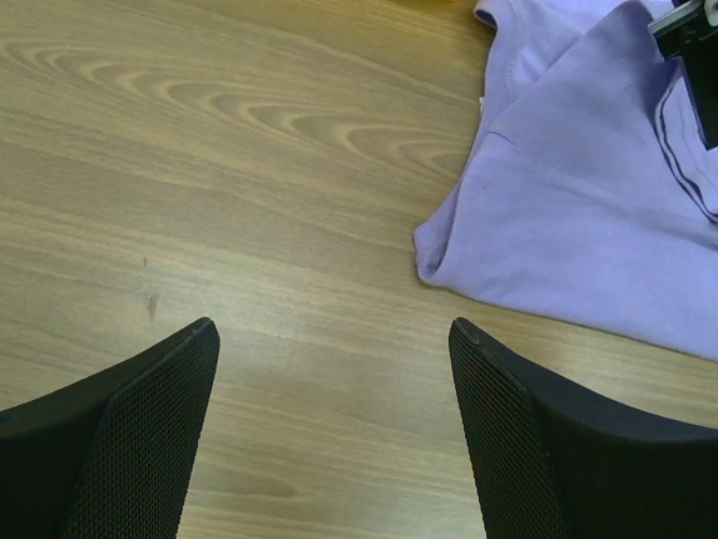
<question>Depth to pixel (407,446), please. Round it. Use a full sentence.</question>
<answer>Pixel (407,446) lies at roughly 0.28 m from the camera.</answer>
<question>Give me the range from the camera to pixel (192,75). Round it. Use a full sentence.</question>
<answer>Pixel (192,75) is at a depth of 0.30 m.</answer>
<question>Kindly provide the distance between pixel (479,483) and pixel (129,257). Round it. Use a full sentence.</question>
<answer>Pixel (129,257) lies at a distance from pixel (479,483) of about 0.23 m.</answer>
<question>I wonder if pixel (150,499) is further away from the camera than pixel (353,273).</question>
<answer>No</answer>
<question>How distant is pixel (353,273) from pixel (236,440)? Round it. Use a full sentence.</question>
<answer>A string stretched from pixel (236,440) to pixel (353,273) would measure 0.11 m.</answer>
